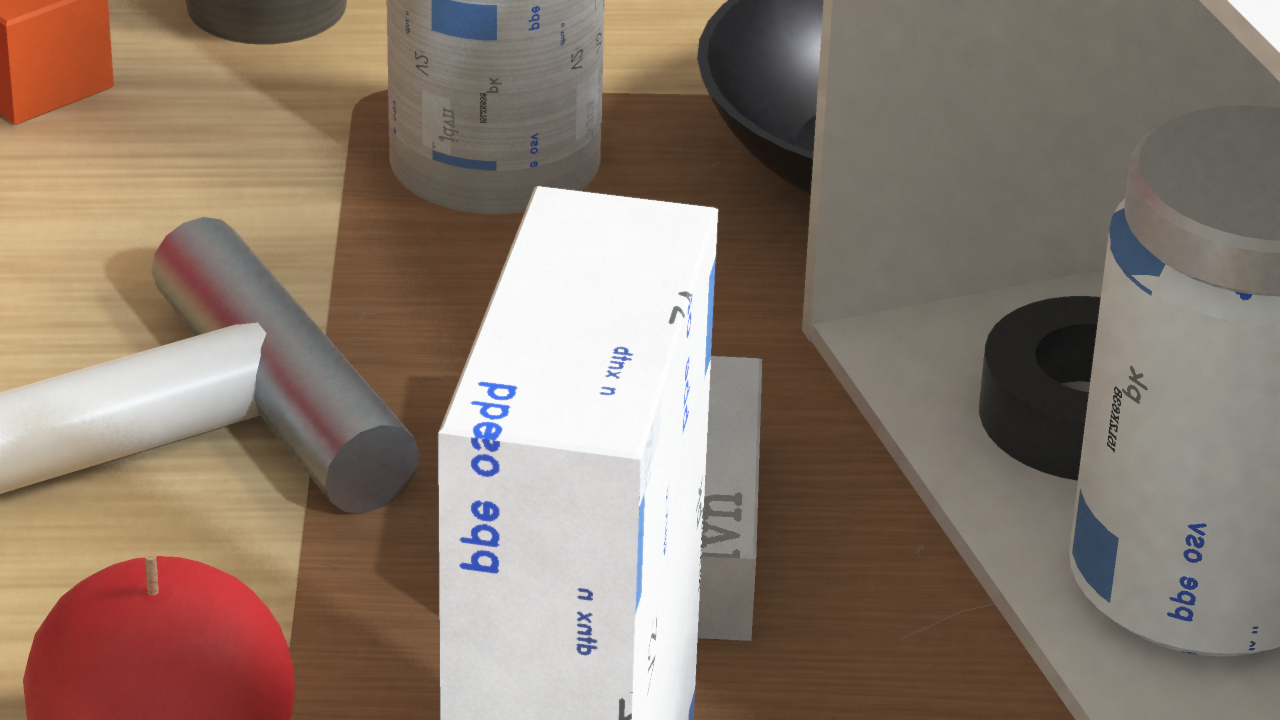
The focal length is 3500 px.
<question>Can you tell if pixel (966, 286) is closer to the camera than pixel (672, 713)?</question>
<answer>Nope.</answer>
<question>the depth at the hammer at (216, 384)?</question>
<answer>Around 91.4 centimetres.</answer>
<question>How far would I have to move to get from the hammer at (216, 384) to pixel (502, 203) in a straight line?</question>
<answer>Around 13.7 centimetres.</answer>
